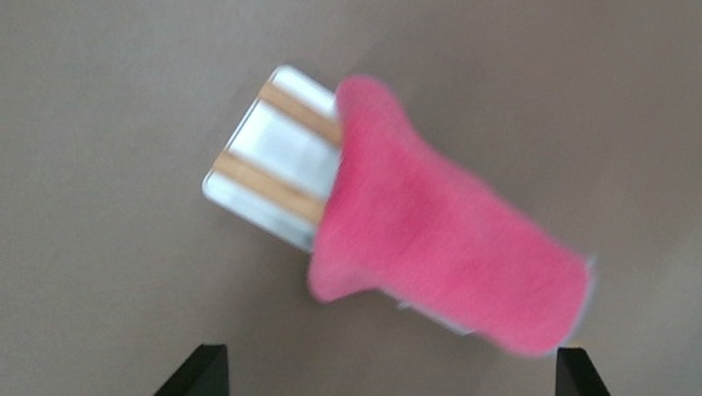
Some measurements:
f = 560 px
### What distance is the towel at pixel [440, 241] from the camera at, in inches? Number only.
12.1

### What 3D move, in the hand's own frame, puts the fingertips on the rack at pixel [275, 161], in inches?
left: 3.9; up: 1.2; forward: 9.1

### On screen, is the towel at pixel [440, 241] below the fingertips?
no

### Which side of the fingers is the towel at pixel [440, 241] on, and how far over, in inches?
right: 0.6

